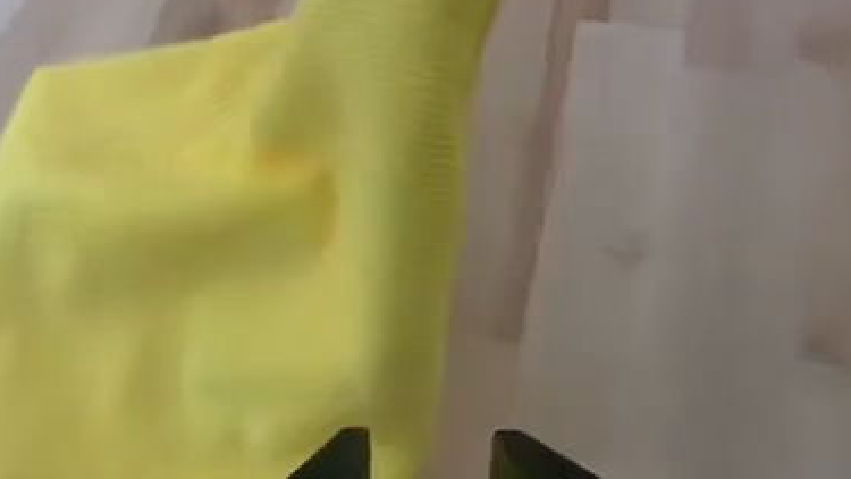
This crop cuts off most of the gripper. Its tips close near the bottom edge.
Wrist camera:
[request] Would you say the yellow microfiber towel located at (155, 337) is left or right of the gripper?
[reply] left
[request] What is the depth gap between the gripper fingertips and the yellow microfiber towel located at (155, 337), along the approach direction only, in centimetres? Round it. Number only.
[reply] 11
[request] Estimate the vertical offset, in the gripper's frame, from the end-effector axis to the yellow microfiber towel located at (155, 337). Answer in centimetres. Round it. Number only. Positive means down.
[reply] 2
